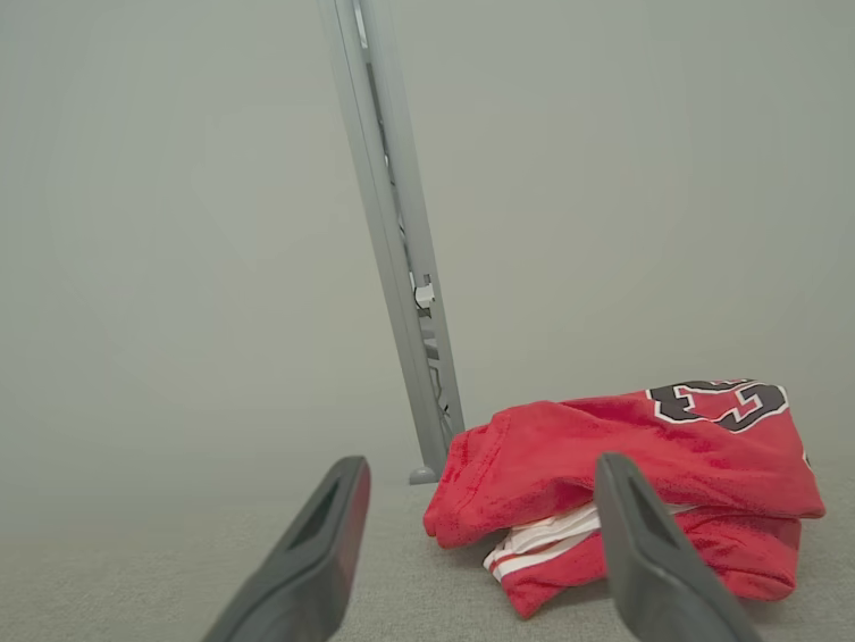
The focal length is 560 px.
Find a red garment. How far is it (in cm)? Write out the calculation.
Pixel: (704, 432)
Edges: (426, 512), (815, 484)
Apparent size = √((815 - 426)² + (512 - 484)²) = 390 px
Physical size ≈ 21.7 cm
Distance from the camera = focal length × physical size / apparent size = 560 × 21.7 / 390 = 31.2 cm
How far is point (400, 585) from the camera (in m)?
0.347
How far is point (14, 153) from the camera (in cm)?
66.7
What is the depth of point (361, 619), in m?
0.322
